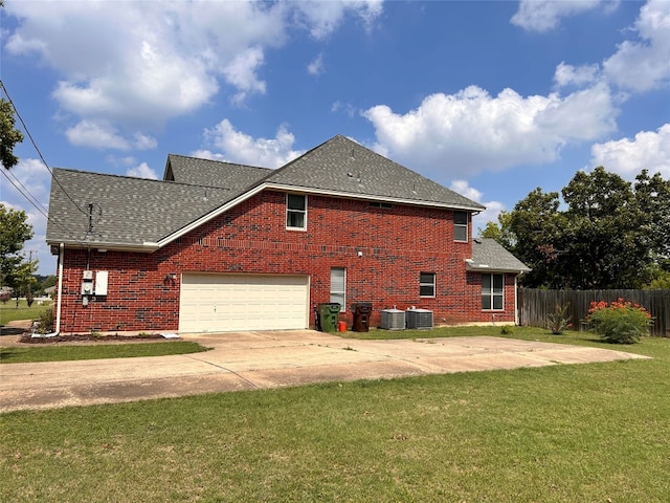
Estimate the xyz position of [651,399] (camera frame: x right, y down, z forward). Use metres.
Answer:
(4.87, 2.28, 7.15)

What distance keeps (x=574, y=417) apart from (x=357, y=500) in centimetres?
379

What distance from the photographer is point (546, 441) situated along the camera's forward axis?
511 cm

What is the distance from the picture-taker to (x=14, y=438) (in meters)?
4.82

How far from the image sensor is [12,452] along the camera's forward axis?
448 centimetres

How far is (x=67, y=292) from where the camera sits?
45.6 feet

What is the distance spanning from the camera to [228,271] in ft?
53.5

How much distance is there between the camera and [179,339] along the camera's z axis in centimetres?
1395

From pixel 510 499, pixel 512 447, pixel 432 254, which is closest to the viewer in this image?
pixel 510 499

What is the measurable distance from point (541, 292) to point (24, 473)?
2170cm

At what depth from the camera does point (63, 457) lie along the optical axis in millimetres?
4398

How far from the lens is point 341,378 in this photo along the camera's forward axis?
321 inches

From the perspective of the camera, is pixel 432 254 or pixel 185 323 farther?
pixel 432 254

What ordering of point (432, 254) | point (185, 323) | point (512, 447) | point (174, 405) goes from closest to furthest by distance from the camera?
point (512, 447) < point (174, 405) < point (185, 323) < point (432, 254)

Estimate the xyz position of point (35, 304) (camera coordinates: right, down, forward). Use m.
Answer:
(-33.43, 5.89, 51.84)

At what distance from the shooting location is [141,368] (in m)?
8.71

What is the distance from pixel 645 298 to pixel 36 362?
20.7 m

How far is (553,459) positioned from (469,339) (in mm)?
11417

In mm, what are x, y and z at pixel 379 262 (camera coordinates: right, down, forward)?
(1846, 456, 19297)

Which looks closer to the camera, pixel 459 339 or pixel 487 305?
pixel 459 339

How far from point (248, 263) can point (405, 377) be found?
9.61 meters

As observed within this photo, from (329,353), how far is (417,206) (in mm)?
10641

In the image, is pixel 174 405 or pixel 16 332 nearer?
pixel 174 405
